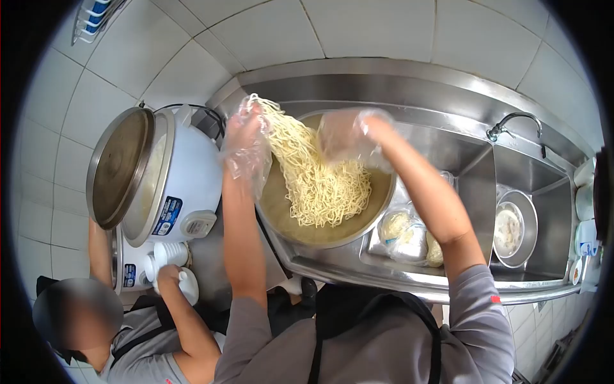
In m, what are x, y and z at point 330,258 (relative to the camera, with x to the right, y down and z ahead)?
(0.064, 0.200, 0.615)

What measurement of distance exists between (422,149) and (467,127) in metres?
0.381

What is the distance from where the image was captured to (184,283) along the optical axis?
574mm

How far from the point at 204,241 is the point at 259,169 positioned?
1.769 ft

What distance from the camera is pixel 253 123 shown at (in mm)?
235

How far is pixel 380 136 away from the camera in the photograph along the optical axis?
0.224m

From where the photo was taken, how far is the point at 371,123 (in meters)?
0.230

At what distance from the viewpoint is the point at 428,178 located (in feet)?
0.693

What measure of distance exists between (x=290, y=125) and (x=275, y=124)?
0.065 m

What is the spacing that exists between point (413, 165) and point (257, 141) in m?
0.197

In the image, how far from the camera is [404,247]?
76.0cm

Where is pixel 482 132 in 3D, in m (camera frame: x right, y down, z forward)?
(0.562, -0.211, 0.427)

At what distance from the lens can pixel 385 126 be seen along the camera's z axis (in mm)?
233

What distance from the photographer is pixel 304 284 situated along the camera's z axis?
1285mm

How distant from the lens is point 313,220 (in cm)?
53.4

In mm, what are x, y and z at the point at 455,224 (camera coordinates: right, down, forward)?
(195, 37, 210)

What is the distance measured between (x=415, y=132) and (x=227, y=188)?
2.860 feet
